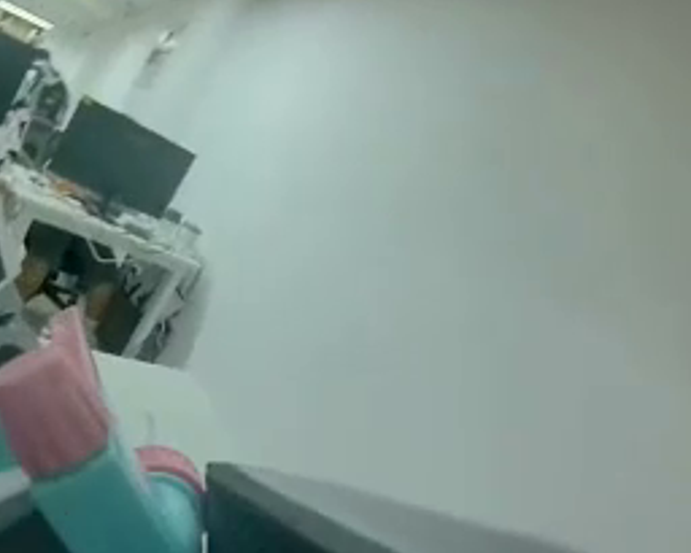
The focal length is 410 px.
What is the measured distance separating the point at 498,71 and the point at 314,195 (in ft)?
2.613

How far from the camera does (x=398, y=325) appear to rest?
4.365ft

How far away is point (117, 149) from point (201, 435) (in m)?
1.319

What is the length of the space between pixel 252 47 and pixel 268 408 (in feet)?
6.644

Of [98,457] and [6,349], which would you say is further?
[6,349]

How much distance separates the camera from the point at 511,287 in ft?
3.888

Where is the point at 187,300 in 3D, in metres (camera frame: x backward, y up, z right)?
(-1.895, -0.126, -0.751)

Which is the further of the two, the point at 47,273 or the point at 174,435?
the point at 47,273

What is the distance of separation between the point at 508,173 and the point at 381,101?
601 millimetres

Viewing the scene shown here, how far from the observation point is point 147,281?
1.808 m

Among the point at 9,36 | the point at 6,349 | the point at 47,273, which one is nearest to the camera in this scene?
the point at 6,349

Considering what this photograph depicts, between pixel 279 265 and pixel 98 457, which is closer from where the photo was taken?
pixel 98 457

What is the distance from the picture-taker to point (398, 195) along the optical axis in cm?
145.7

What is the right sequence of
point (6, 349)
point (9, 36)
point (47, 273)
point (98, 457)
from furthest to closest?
point (47, 273), point (9, 36), point (6, 349), point (98, 457)

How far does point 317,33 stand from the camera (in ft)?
6.357

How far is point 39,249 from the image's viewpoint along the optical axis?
1468mm

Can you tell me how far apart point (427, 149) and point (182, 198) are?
141.2cm

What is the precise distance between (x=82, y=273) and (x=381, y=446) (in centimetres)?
156.2

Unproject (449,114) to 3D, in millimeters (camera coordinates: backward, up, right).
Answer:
(-1431, 535, 377)

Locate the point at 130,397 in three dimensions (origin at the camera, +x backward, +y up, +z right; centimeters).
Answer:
(-56.7, -20.1, -32.1)

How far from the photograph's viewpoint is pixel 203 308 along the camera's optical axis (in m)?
1.816

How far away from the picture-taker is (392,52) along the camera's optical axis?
64.55 inches

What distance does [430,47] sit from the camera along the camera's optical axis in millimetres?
1541
